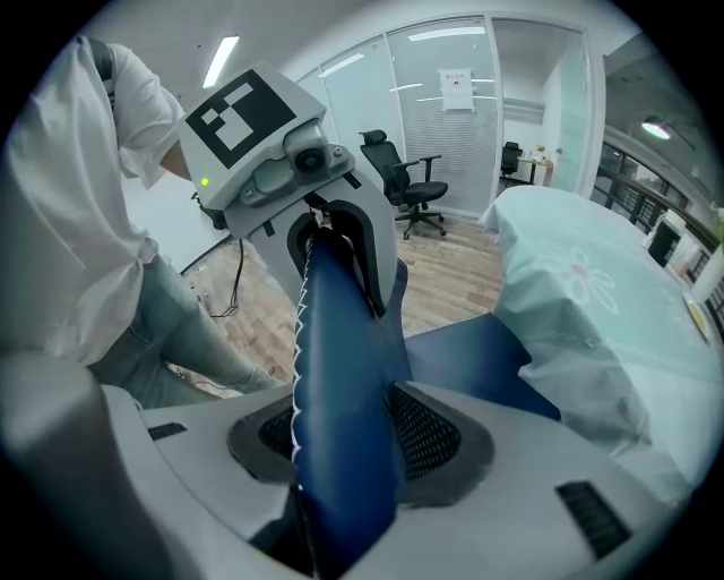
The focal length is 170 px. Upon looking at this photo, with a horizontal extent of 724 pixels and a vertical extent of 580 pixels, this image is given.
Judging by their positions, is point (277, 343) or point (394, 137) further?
point (394, 137)

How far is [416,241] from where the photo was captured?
5.260 feet

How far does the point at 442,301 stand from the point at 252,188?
114.5 centimetres

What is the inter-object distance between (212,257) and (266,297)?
260.4cm

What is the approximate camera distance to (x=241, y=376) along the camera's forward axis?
568mm

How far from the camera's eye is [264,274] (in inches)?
68.76

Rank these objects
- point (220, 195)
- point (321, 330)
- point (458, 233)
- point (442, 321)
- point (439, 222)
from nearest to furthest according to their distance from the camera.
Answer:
point (321, 330)
point (220, 195)
point (442, 321)
point (458, 233)
point (439, 222)

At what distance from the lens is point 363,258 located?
0.134 meters

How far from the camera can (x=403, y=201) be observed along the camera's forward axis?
4.803 feet

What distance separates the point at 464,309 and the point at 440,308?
0.154 metres

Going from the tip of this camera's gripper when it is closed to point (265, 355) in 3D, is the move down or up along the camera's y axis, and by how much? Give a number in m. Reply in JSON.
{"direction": "down", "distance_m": 0.358}

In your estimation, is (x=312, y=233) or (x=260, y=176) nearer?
(x=260, y=176)

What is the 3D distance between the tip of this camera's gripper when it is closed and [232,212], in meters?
0.156

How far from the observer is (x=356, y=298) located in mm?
114

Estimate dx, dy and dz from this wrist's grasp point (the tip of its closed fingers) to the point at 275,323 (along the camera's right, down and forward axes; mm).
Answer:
(-663, 162, 1120)

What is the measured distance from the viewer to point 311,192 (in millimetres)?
118

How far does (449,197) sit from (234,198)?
2388 mm

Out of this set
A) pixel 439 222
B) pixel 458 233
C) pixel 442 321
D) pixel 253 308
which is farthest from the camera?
pixel 439 222

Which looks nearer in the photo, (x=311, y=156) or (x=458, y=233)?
(x=311, y=156)

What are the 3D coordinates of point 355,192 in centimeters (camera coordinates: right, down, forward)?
(-0.5, -8.1, 12.1)

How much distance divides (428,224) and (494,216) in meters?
1.668

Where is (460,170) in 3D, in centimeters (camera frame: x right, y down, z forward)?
(112.2, -142.2, 152.1)

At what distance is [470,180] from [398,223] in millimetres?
993

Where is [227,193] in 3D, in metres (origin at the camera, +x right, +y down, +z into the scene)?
(-0.103, -0.079, 0.099)

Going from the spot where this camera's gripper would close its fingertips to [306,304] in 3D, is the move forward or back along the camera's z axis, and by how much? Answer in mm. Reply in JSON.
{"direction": "back", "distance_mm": 21}

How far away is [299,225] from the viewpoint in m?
0.122

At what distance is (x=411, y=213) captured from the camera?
5.819 feet
